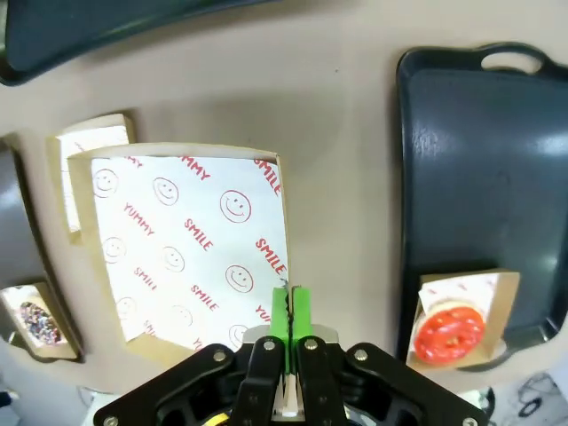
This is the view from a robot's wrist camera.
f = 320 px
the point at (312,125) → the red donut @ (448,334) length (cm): 28.7
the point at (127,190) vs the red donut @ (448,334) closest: point at (127,190)
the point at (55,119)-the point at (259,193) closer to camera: point at (259,193)
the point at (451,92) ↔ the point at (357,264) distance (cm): 21.4
